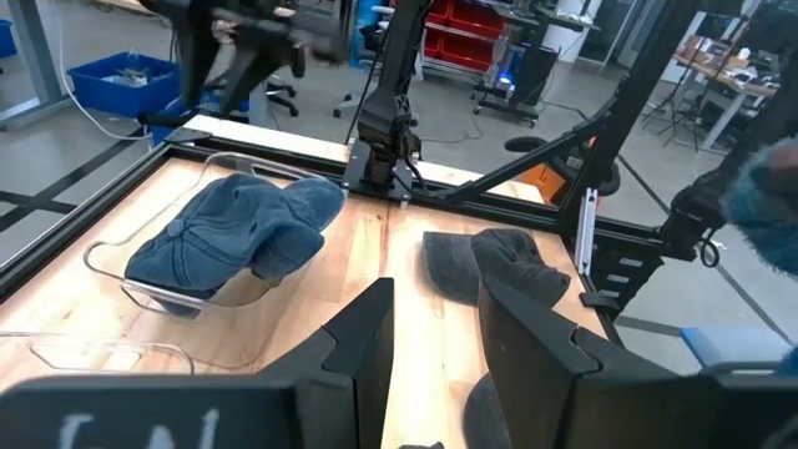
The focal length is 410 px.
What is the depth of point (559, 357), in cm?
6.4
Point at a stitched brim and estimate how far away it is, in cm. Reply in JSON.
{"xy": [453, 270], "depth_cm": 57.0}
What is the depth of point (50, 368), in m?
0.375
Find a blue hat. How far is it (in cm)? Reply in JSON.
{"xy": [251, 223], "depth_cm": 39.5}
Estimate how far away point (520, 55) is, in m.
3.684
